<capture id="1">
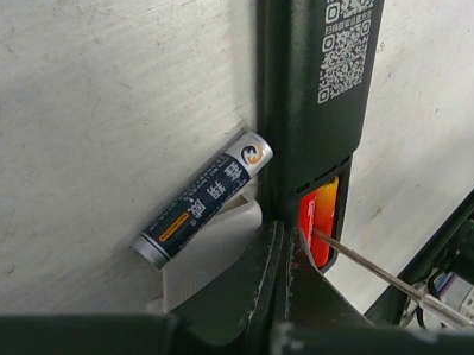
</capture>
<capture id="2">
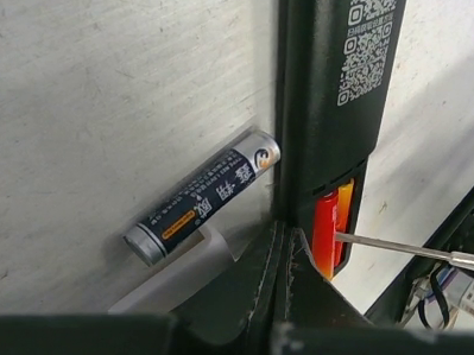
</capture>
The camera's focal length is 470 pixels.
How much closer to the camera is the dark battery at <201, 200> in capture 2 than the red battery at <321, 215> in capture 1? 5.7 cm
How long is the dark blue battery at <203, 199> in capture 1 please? 4.3 cm
